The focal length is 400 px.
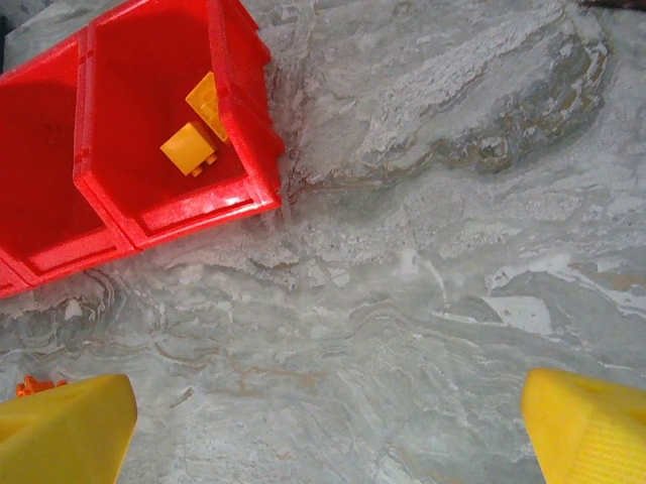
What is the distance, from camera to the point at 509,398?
210mm

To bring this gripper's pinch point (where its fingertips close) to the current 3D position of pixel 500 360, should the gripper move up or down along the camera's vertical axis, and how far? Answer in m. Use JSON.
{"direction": "down", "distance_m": 0.030}

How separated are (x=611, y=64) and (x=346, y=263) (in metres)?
0.198

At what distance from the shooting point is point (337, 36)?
0.311 meters

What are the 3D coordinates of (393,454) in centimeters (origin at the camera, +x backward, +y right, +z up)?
(-22.5, 3.9, -12.2)

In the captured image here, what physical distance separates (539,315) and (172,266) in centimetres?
26.5

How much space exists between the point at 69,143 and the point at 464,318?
39.8 cm

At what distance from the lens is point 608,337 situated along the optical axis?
0.200 m

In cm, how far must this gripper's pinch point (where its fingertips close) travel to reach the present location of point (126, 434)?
4.9

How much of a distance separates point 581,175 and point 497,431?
0.149 metres

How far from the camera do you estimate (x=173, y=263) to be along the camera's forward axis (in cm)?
32.0

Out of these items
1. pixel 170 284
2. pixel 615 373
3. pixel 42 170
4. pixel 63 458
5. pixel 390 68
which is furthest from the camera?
pixel 42 170

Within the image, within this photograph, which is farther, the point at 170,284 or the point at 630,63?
the point at 170,284

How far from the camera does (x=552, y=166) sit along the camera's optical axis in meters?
0.229

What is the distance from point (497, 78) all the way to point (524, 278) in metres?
0.132

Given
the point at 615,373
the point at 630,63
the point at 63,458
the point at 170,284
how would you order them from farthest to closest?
the point at 170,284 → the point at 630,63 → the point at 615,373 → the point at 63,458

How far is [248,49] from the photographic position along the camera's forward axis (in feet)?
0.982

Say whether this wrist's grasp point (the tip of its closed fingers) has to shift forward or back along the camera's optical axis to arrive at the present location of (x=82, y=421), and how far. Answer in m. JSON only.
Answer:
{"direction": "back", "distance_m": 0.018}

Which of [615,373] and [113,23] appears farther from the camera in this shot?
[113,23]

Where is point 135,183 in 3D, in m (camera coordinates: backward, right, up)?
(-0.293, -0.141, 0.045)

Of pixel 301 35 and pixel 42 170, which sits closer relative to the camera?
pixel 301 35

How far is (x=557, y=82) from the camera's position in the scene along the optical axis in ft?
0.783

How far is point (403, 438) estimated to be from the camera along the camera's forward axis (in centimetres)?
22.5

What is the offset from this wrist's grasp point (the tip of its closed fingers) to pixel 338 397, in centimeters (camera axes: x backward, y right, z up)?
(-15.1, 0.8, -6.1)

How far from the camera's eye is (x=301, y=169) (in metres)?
0.295

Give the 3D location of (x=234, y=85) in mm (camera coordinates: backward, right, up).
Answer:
(-238, -54, 96)

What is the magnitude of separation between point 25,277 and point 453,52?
379mm
